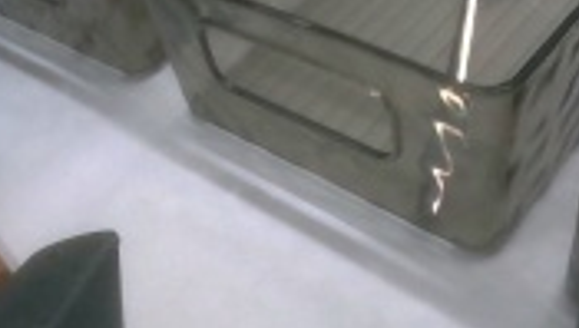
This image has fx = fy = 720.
Measured from the camera, pixel (81,74) is 349 mm away.
Relative to the camera, pixel (14,101) sits at a depth of 344 mm.
The distance between the lens and pixel (494,44) is 308 mm.
Between pixel (464,54) and pixel (567,107), the one closer to the camera is pixel (567,107).
Taking depth into account, pixel (494,44) and pixel (511,117) are 123 mm apart.
The 3D distance between pixel (567,107) and pixel (81,74) comes to 224 mm.
The nearer to the camera, of pixel (233,14) and pixel (511,117), is pixel (511,117).
